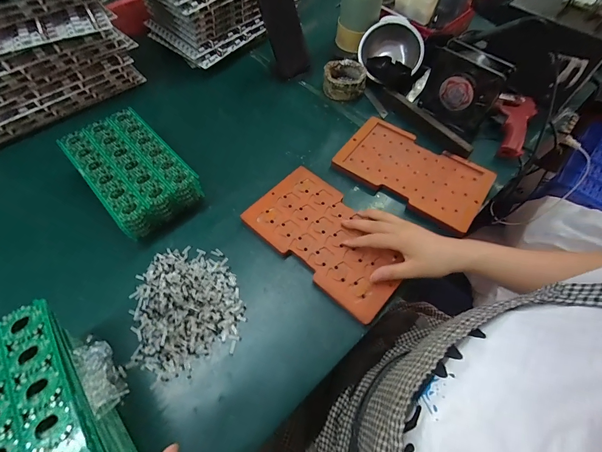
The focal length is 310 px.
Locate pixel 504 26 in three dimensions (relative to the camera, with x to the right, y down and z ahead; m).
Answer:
(0.374, -0.367, 0.563)

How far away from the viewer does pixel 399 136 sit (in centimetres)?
55.6

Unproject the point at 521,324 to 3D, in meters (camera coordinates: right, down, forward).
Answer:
(0.178, 0.079, 0.247)

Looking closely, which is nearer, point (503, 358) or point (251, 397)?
point (503, 358)

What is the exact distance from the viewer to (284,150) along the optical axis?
0.55 m

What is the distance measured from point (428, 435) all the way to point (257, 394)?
200 millimetres

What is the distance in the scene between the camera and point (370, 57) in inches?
26.33

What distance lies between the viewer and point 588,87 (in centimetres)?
63.6

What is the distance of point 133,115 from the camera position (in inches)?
19.65

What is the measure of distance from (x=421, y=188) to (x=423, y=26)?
460 millimetres

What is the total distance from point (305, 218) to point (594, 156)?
3.549 ft

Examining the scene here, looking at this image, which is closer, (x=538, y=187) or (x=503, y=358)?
(x=503, y=358)

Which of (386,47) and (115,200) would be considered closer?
(115,200)

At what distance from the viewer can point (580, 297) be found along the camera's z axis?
0.24 meters

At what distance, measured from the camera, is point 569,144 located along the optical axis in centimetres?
68.5

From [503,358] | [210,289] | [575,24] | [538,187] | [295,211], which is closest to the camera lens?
[503,358]

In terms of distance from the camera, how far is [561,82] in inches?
22.69

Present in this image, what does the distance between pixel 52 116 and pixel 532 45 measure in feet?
2.86

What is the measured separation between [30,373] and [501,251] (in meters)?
0.52

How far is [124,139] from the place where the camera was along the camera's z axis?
1.551 feet

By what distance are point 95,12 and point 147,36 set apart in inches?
6.77

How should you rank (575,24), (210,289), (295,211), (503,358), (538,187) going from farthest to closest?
1. (538,187)
2. (575,24)
3. (295,211)
4. (210,289)
5. (503,358)

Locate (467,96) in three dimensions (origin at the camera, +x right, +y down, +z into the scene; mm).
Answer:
(294, -229, 541)
